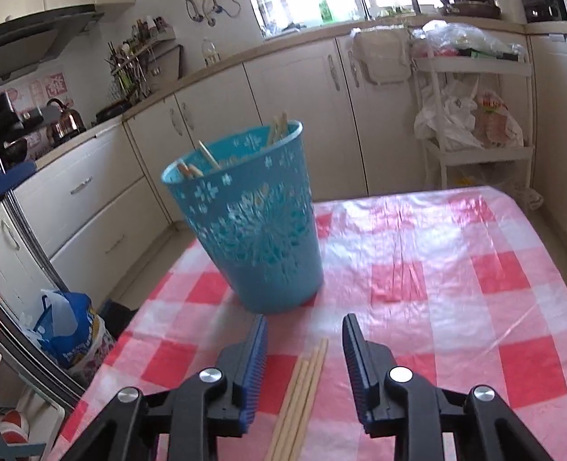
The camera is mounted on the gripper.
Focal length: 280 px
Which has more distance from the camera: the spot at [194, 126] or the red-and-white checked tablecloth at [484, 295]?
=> spot at [194, 126]
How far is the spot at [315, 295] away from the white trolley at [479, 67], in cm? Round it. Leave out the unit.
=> 75
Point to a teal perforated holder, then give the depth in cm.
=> [254, 224], 21 centimetres
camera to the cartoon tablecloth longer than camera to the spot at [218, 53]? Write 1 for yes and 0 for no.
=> not in frame
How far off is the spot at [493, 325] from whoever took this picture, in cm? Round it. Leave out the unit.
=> 17
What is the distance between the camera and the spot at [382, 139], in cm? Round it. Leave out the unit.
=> 99
